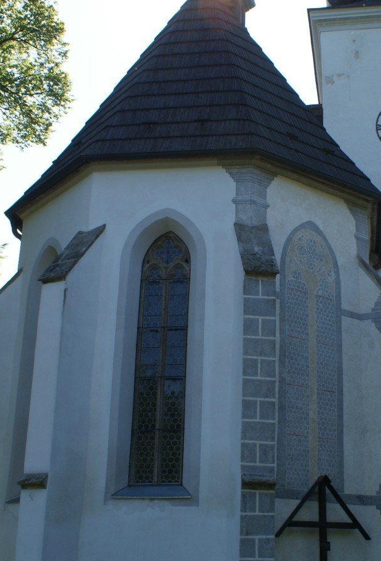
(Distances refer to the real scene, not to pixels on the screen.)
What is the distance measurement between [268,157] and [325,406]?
3621 millimetres

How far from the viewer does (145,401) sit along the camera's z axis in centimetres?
1133

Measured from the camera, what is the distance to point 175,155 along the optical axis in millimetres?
12157

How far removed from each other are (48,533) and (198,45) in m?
8.29

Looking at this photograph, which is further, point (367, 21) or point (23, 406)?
point (367, 21)

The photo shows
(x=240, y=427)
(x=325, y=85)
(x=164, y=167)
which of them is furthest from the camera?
(x=325, y=85)

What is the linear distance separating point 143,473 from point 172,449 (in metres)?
0.47

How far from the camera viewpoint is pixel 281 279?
1207 cm

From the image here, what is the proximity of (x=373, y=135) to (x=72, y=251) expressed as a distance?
36.3 ft

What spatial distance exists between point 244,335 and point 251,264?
961mm

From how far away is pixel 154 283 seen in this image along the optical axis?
1191 cm

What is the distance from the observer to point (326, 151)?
45.1 feet

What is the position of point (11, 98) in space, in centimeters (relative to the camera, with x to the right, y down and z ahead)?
(-383, -390, 1839)

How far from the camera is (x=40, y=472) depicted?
34.8 feet

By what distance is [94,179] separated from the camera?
1251 cm

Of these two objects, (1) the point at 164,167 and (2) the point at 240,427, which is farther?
(1) the point at 164,167

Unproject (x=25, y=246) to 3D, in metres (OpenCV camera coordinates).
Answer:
(-2.79, -0.58, 14.62)

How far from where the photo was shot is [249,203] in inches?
470

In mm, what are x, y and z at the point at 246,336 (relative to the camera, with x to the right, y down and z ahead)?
(715, 711, 10779)

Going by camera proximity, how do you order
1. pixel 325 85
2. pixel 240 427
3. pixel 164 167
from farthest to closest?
pixel 325 85 > pixel 164 167 > pixel 240 427

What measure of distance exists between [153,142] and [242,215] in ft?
5.81

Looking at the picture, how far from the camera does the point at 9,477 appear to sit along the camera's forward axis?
12820 mm

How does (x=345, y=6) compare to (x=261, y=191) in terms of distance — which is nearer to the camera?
(x=261, y=191)
